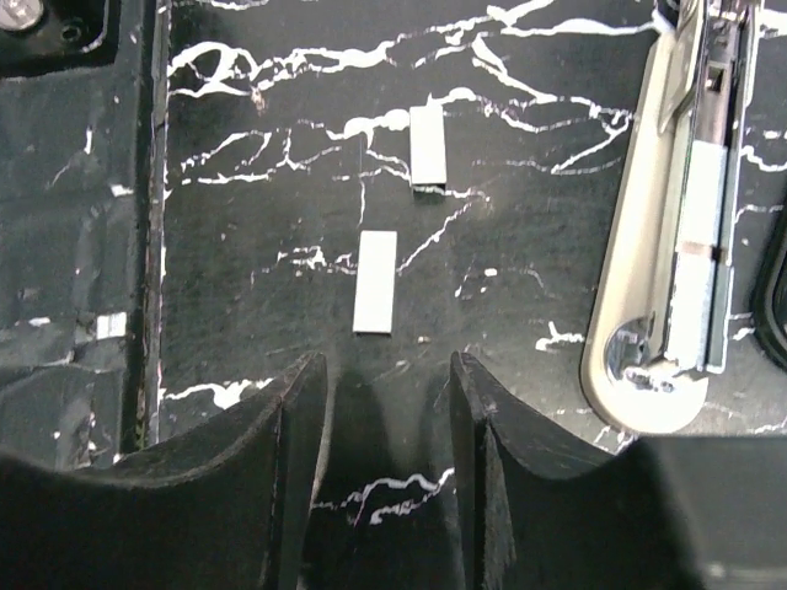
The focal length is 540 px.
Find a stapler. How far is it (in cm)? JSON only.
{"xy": [656, 341], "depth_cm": 14.6}
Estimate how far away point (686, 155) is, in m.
0.165
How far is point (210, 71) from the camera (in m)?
0.214
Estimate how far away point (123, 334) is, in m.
0.183
